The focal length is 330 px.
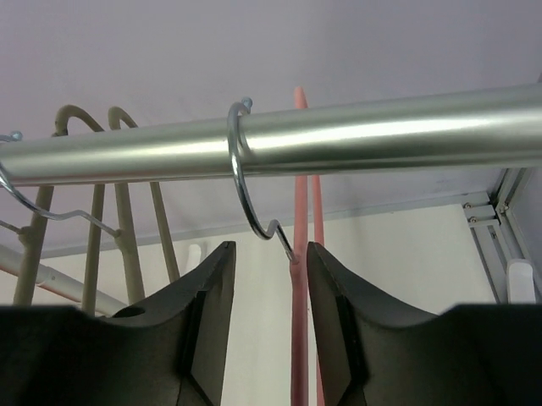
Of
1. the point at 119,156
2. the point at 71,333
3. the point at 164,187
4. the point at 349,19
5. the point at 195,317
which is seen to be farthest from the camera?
the point at 164,187

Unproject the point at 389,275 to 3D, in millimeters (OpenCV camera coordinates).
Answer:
(193, 115, 555)

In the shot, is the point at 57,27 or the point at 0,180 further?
the point at 57,27

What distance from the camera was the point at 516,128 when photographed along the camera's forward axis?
0.074 meters

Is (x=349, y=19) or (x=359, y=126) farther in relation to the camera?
(x=349, y=19)

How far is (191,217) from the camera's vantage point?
2.279 ft

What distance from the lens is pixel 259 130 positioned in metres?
0.095

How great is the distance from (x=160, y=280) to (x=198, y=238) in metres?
0.114

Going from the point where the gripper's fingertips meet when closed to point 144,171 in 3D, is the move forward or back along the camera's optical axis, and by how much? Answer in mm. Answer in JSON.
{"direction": "back", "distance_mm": 39}

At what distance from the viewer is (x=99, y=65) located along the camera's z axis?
15.66 inches

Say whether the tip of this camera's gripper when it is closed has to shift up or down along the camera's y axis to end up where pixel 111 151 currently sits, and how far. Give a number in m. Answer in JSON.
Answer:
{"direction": "up", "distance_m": 0.038}

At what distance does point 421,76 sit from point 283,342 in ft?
1.450

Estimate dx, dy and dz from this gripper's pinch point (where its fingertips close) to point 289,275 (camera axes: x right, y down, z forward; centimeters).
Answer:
(2.9, 10.6, 45.8)

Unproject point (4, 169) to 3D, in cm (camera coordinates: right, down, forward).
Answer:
(-10.7, -1.5, 13.0)

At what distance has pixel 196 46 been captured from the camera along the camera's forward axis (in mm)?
377

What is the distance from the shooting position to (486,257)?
532 millimetres

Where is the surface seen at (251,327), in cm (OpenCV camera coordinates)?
(-4.0, 21.0, 57.3)

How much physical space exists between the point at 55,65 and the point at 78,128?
9.9 cm

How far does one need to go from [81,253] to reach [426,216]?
772mm

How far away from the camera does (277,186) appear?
597mm

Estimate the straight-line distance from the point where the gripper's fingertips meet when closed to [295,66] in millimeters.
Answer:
313

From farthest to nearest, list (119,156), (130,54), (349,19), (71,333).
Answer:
(130,54) → (349,19) → (119,156) → (71,333)

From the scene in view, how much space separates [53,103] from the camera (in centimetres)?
44.7

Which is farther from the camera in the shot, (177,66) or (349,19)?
(177,66)

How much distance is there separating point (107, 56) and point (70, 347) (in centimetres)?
43.9

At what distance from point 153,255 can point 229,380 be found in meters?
0.321

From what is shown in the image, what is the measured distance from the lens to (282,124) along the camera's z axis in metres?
0.093
